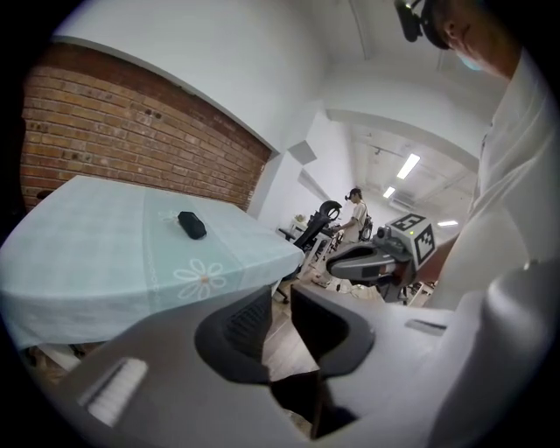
Question: Tell me the distance between the camera and the point at (x=334, y=264).
Answer: 19.3 cm

Question: Camera-to-person seen at (x=355, y=214) range?
Answer: 183.2 cm

Question: Please compare the point at (x=216, y=131) and the point at (x=393, y=259) and say which is nearer to the camera.
Answer: The point at (x=393, y=259)

Question: Would you say the point at (x=352, y=159) or the point at (x=293, y=168) is farther from the camera?
Answer: The point at (x=352, y=159)

Question: Does the point at (x=304, y=221) sit beyond the 340 cm mark from the camera? Yes or no?
Answer: No

Question: Depth to the point at (x=206, y=148), please.
Answer: 85.4 cm

